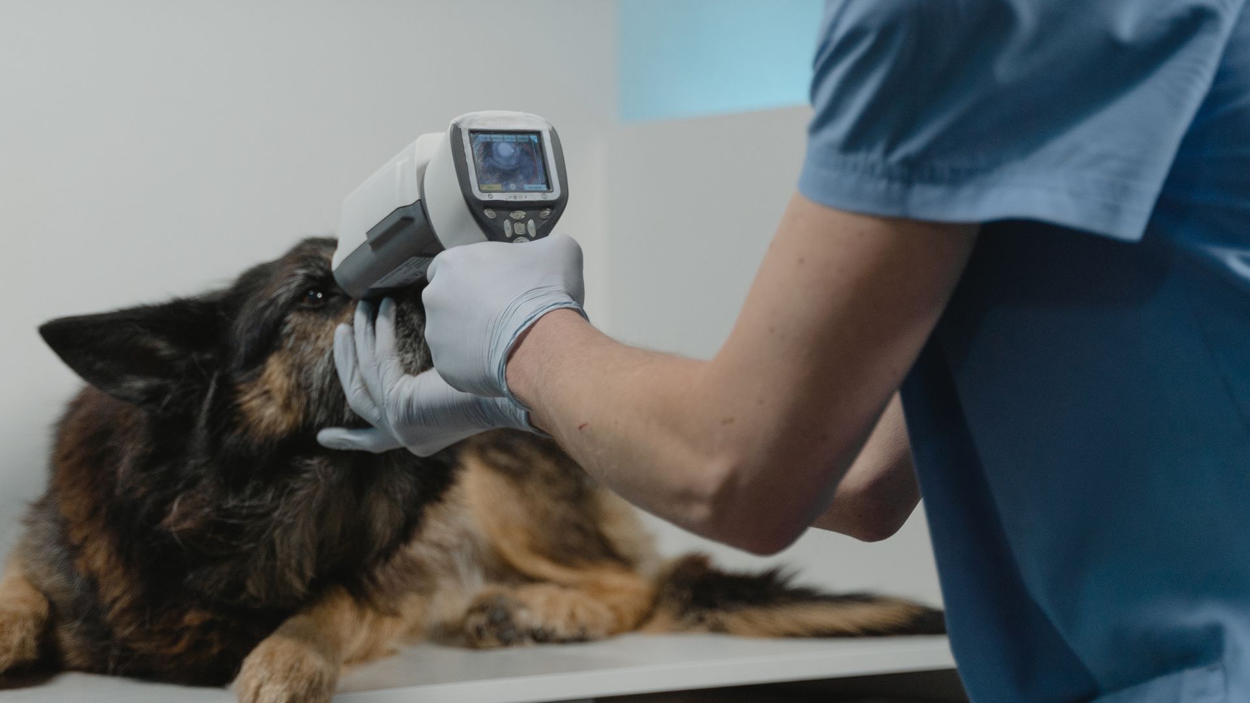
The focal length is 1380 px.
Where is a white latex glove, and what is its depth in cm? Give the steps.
Location: (404, 396)
Opposite edges: (334, 358), (529, 428)
Span in the image = √((529 - 334)² + (428 - 358)²) = 207 px
Physical span ≈ 17.1 cm
Depth = focal length × physical span / span in the image = 1380 × 17.1 / 207 = 114.0 cm
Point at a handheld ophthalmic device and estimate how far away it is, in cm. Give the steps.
Location: (450, 199)
Opposite edges: (333, 261), (558, 142)
Span in the image = √((558 - 333)² + (261 - 142)²) = 255 px
Physical span ≈ 18.8 cm
Depth = focal length × physical span / span in the image = 1380 × 18.8 / 255 = 101.7 cm
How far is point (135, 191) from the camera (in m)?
1.658
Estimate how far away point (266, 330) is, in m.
1.373
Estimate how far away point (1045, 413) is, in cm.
80.1
